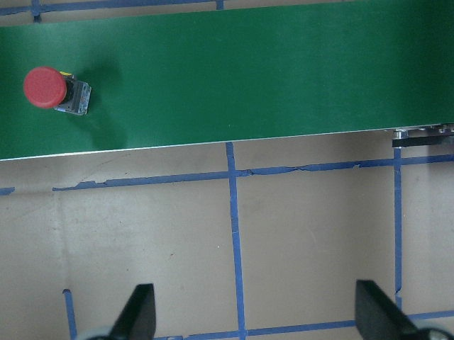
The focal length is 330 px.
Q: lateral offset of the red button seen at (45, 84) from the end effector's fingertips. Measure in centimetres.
The lateral shift required before the jaws line up with the red button seen at (45, 84) is 19.1 centimetres to the left.
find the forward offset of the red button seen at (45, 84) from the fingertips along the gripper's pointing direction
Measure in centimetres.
Along the gripper's pointing direction, the red button seen at (45, 84) lies ahead of the fingertips by 17.5 centimetres.
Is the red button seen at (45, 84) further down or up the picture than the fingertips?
In the picture, the red button seen at (45, 84) appears further up.
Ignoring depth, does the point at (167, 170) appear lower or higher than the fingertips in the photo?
The point at (167, 170) is higher in the photo.
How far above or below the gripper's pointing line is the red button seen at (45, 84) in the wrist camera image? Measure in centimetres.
Seen from the wrist camera, the red button seen at (45, 84) sits off the gripper axis vertically, at 12.3 centimetres up.
